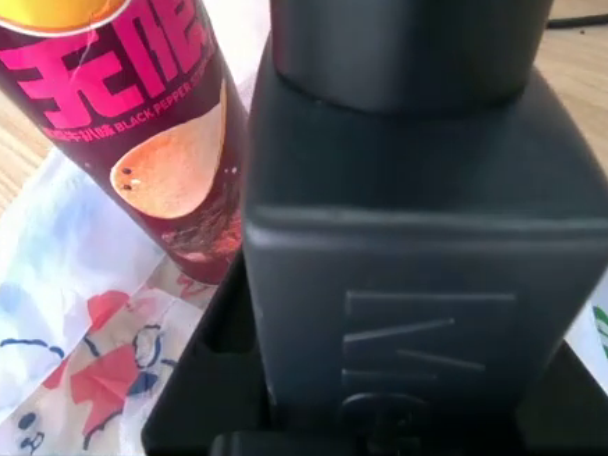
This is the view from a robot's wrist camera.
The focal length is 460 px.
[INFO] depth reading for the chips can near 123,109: 5 inches
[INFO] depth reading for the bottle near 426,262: 2 inches
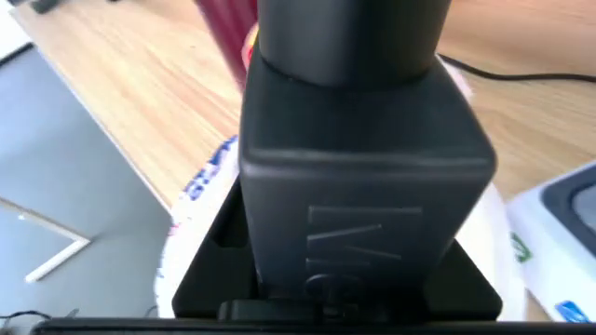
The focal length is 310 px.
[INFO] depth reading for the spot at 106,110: 16 inches
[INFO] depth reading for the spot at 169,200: 12 inches
